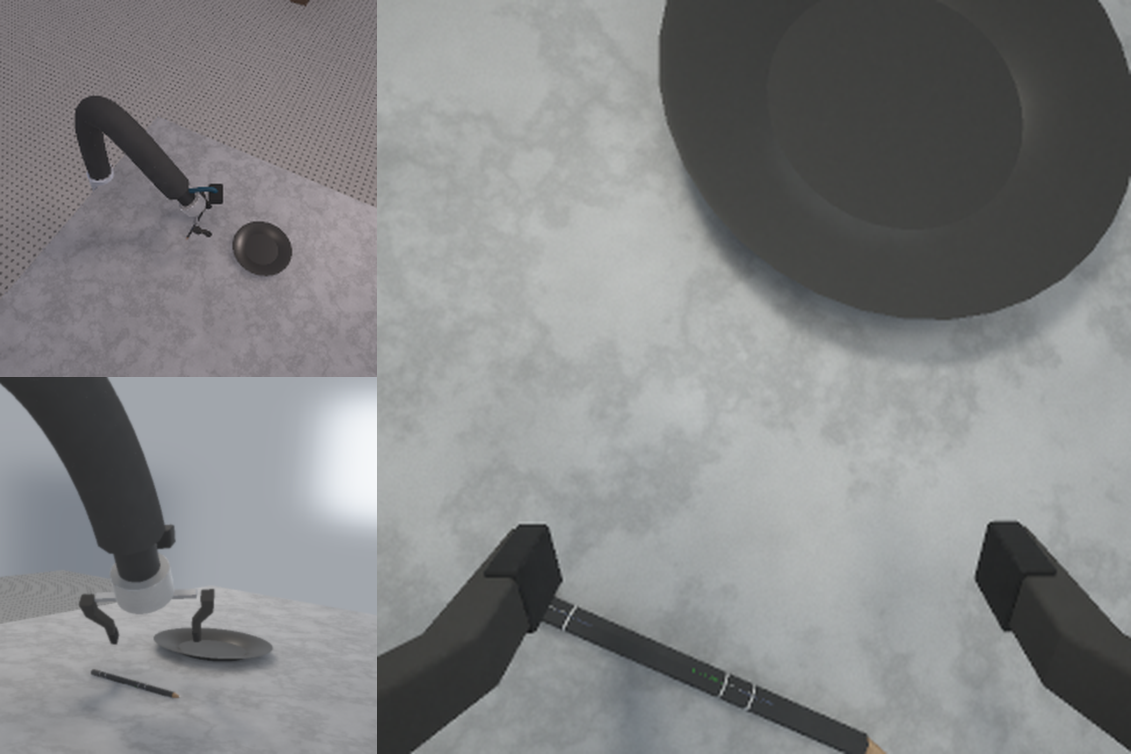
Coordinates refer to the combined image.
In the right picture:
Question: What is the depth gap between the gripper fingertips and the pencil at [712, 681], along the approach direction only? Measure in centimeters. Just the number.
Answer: 1.1

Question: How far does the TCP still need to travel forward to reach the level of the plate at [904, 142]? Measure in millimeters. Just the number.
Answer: 128

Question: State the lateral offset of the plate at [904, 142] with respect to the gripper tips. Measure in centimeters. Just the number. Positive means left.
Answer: -5.2

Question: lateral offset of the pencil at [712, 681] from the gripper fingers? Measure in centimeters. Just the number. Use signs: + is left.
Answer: 1.6

